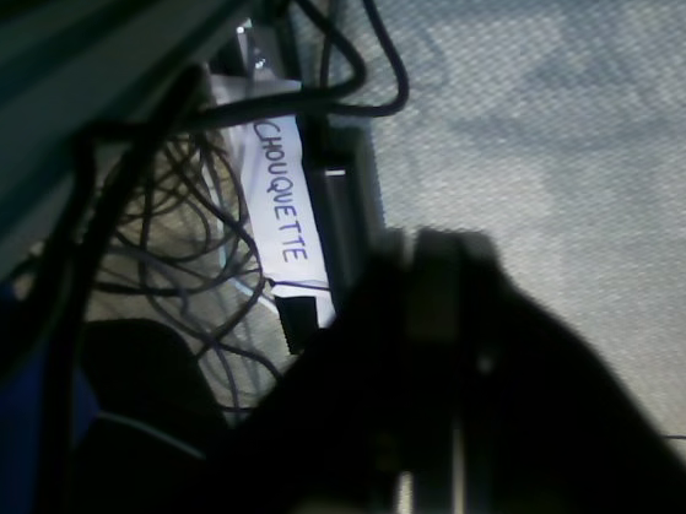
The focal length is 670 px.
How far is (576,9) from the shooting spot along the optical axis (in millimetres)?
503

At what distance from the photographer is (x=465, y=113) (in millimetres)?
550

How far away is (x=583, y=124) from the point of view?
54.0 centimetres

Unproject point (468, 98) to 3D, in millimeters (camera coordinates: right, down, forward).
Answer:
(102, -126, 545)

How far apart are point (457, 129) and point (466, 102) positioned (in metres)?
0.023

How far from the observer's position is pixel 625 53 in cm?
51.0

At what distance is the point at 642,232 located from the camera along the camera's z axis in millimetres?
575

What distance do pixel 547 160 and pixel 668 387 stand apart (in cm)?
28.5

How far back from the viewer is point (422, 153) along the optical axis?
57.0cm

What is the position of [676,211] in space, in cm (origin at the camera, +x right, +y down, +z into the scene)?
(29.3, -4.1, 56.0)

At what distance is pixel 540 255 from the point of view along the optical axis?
1.966 ft

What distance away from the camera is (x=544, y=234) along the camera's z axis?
23.22 inches

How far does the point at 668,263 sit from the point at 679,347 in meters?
0.099

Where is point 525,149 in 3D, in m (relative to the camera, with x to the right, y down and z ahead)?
(0.154, -0.090, 0.557)

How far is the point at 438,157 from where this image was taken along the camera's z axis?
57.1 cm
